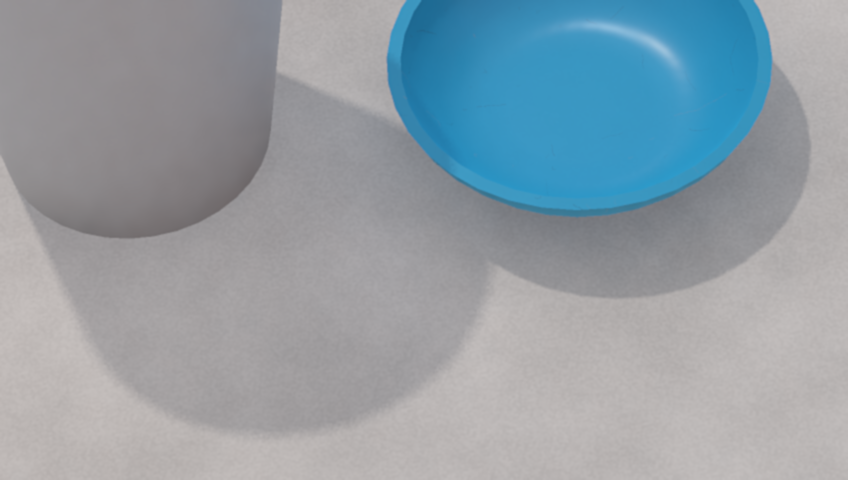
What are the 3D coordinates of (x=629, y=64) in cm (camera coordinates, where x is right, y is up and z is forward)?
(4.5, 3.8, 75.5)

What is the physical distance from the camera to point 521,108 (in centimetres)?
74.9

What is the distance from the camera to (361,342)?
717 mm

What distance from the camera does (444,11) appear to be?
753mm

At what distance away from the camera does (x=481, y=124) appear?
74.6 cm

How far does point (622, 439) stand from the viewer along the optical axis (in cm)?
70.0

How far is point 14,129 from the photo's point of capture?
0.710 meters

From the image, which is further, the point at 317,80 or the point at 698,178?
the point at 317,80

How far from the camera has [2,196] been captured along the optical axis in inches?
29.32

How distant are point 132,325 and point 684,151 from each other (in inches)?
4.85

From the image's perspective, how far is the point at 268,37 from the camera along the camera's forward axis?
708mm

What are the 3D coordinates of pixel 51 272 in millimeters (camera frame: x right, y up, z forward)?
(-79, -7, 732)

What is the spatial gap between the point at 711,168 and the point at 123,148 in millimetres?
121

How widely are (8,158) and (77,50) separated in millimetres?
63

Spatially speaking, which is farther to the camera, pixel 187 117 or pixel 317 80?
pixel 317 80

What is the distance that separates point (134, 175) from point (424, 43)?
0.075m

